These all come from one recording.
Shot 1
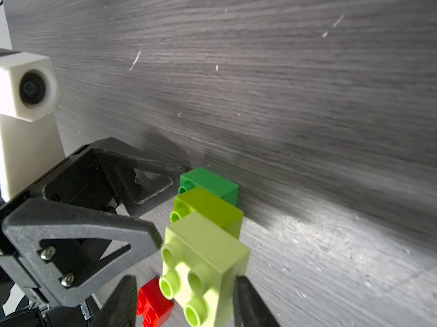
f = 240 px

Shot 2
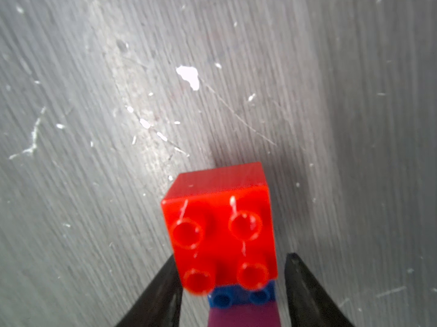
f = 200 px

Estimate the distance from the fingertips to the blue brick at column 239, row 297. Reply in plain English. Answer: From the end effector fingertips to the blue brick at column 239, row 297 it is 1.3 cm.
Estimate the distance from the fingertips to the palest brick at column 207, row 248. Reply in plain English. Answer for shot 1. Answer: Distance from the fingertips to the palest brick at column 207, row 248: 1.5 cm.
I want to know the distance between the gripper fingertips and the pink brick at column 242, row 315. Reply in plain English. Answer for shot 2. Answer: The pink brick at column 242, row 315 sits 1.8 cm from the gripper's fingertips.
